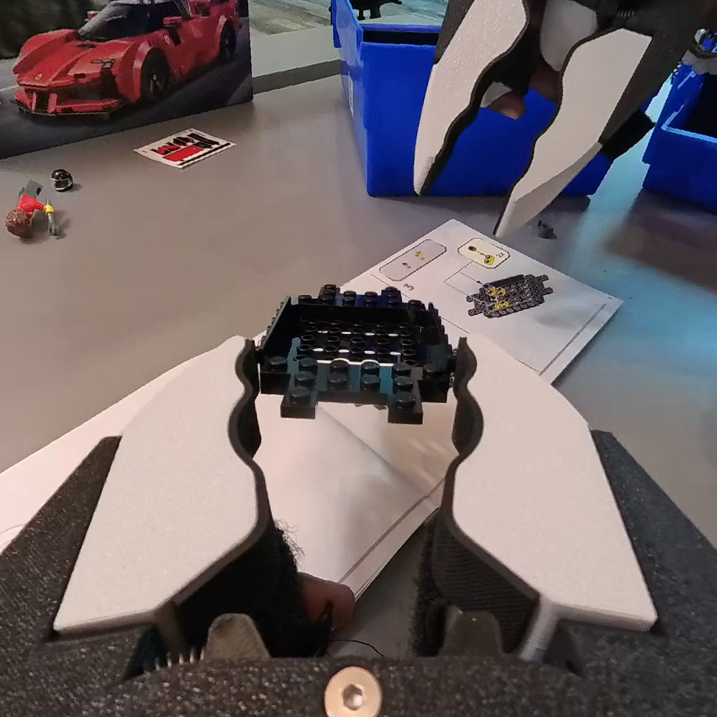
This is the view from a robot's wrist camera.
**what's the real distance pixel (142, 696) to pixel (545, 149)
Answer in a sentence.**
They're about 231 millimeters apart.

**what's the real distance pixel (547, 610) to pixel (559, 201)
Answer in a sentence.**
They're about 379 millimeters apart.

**what's the real distance pixel (291, 233) to pixel (21, 665)
Answer in a sentence.**
They're about 296 millimeters apart.

**Is pixel (21, 665) less than 100 millimeters from the camera? Answer yes or no.**
yes

